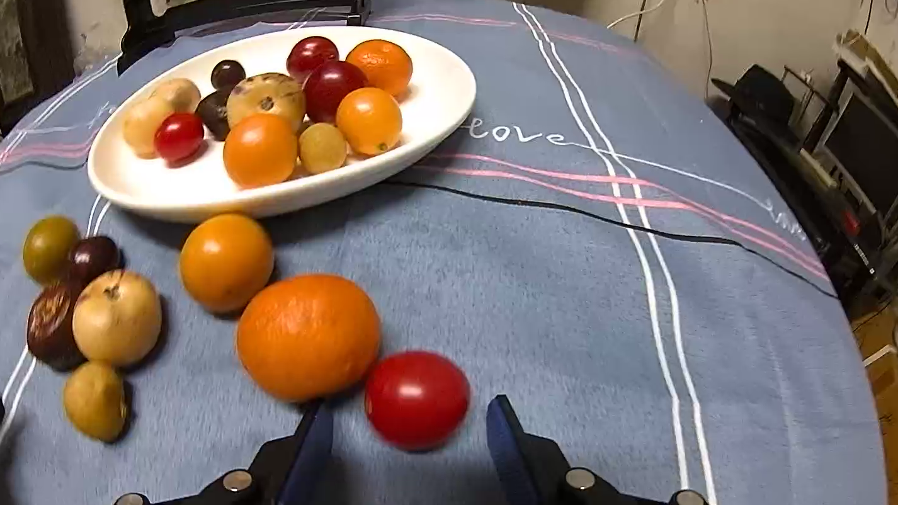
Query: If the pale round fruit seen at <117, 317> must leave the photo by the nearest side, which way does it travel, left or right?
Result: left
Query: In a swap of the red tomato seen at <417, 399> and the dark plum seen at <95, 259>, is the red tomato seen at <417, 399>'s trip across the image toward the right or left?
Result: left
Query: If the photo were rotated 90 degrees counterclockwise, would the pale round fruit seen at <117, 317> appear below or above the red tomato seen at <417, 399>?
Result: below
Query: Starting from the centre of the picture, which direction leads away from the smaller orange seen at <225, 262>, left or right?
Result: right
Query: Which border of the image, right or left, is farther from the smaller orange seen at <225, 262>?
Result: right
